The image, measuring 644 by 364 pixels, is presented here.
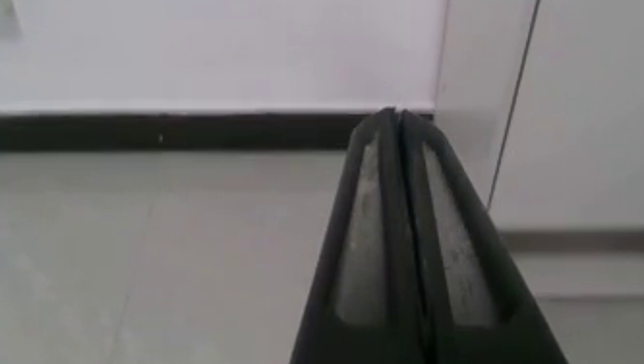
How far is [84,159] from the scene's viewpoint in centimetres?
71.3

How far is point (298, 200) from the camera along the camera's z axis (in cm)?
67.7

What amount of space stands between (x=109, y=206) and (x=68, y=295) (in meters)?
0.108

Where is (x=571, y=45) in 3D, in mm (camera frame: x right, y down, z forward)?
(159, -87, 392)

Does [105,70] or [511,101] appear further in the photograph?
[105,70]

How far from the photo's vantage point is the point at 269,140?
0.705 meters

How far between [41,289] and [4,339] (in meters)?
0.054

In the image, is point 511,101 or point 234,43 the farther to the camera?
point 234,43

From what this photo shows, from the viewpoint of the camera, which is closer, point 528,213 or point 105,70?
point 528,213

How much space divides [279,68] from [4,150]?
321 mm

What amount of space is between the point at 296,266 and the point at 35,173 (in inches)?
12.38

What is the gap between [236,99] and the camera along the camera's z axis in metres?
0.678

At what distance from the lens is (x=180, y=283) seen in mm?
606

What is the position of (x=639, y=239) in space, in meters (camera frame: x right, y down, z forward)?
(0.313, 0.056, 0.607)

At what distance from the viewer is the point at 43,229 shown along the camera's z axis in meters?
0.648

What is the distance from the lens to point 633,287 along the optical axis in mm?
600

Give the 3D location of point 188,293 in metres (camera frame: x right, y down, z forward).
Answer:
(-0.125, 0.104, 0.599)

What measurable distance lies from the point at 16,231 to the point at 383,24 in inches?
16.77

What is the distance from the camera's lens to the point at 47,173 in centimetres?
70.0

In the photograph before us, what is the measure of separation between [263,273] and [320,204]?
0.104 meters

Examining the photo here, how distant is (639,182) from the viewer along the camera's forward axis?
0.481 metres
